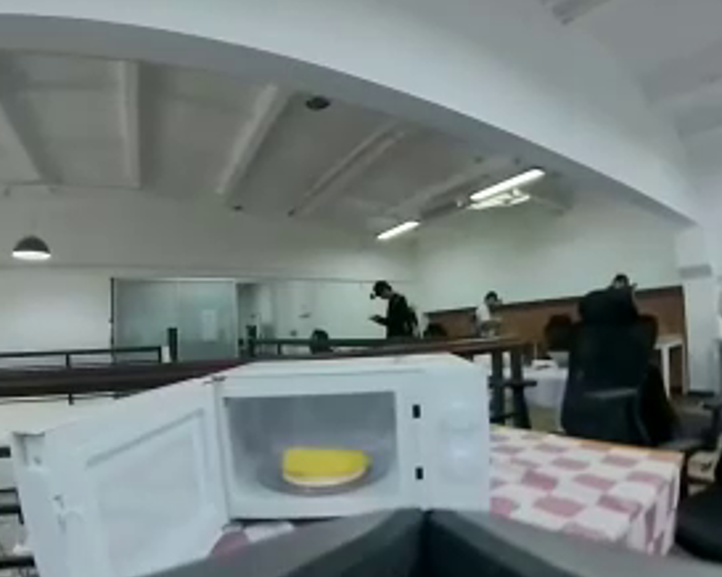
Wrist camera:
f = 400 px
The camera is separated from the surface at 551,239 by 16.0 ft.
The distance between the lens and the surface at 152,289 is 17.6 ft.
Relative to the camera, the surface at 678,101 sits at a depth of 10.8 ft.
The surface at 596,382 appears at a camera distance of 5.0 ft.
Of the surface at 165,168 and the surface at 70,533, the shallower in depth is the surface at 70,533.
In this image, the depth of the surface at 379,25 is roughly 5.7 ft.
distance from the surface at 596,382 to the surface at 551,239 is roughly 12.5 ft
